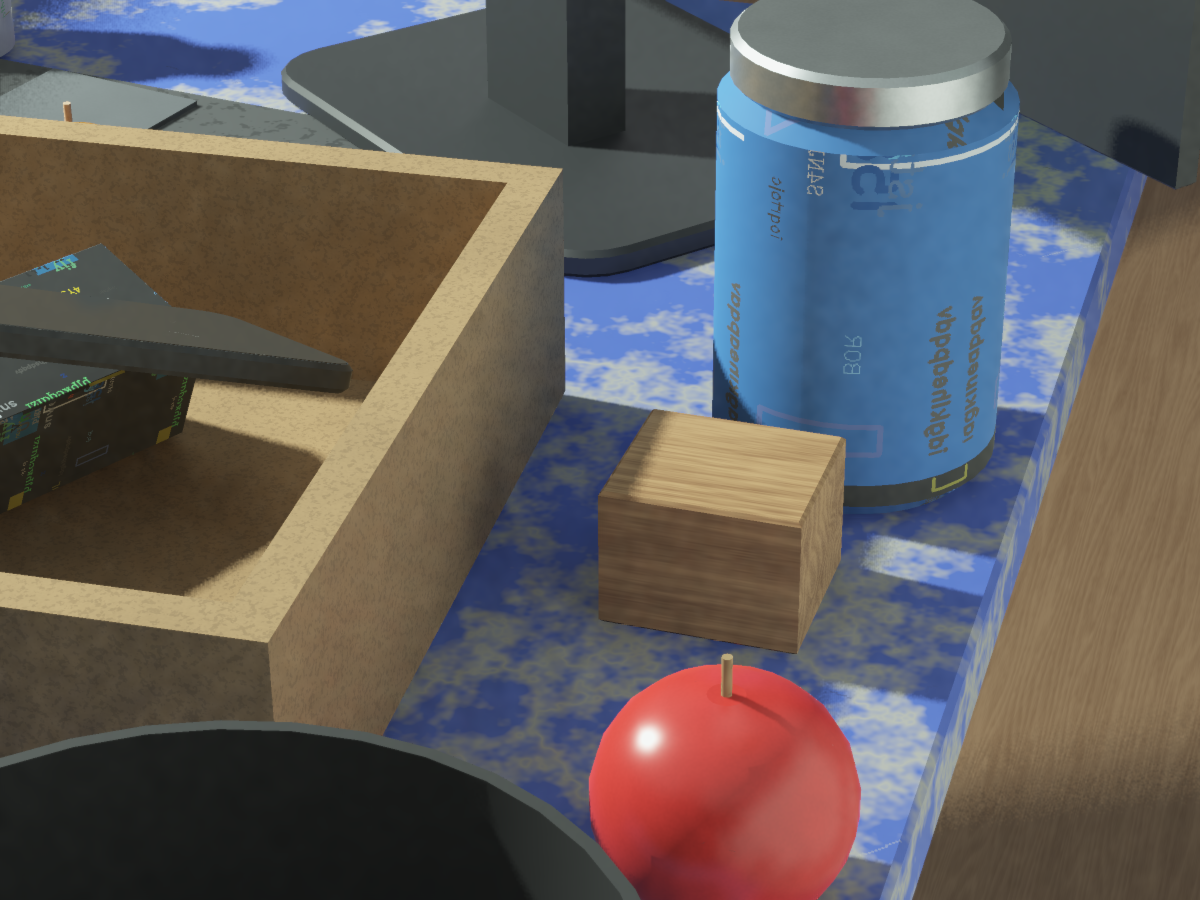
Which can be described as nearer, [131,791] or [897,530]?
[131,791]

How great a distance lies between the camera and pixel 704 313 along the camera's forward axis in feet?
3.00

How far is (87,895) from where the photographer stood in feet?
1.84

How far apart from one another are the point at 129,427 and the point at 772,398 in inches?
7.34

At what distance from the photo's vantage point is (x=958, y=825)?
1.80 meters

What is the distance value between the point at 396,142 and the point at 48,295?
274mm

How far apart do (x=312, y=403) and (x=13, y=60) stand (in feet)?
1.07

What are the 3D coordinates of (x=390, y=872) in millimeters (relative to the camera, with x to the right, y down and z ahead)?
(-42, 85, 559)

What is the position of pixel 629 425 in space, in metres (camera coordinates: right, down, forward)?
(0.009, -0.007, 0.850)

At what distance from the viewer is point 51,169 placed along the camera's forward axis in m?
0.86

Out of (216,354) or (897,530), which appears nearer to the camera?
(216,354)

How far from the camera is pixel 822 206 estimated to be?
0.75m

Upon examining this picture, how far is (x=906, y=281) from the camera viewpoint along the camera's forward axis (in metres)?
0.76

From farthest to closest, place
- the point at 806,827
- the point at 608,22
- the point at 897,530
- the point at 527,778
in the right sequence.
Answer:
the point at 608,22, the point at 897,530, the point at 527,778, the point at 806,827

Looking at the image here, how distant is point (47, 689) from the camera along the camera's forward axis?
63.2 cm

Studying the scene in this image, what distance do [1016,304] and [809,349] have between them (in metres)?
0.17

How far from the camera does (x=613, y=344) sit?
89.6 cm
